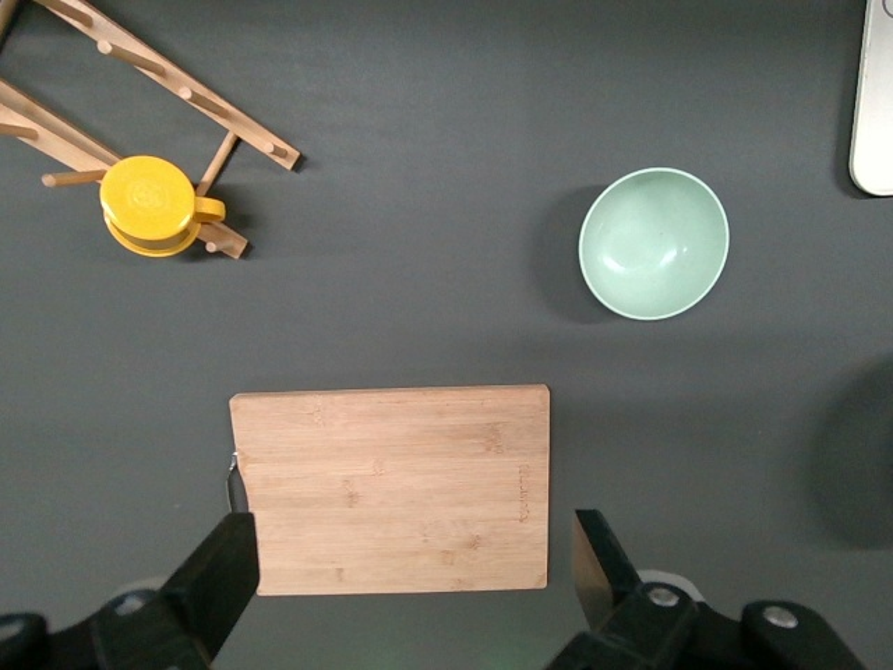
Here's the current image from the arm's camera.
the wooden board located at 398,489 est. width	12.8 inches
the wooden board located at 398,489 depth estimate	22.9 inches
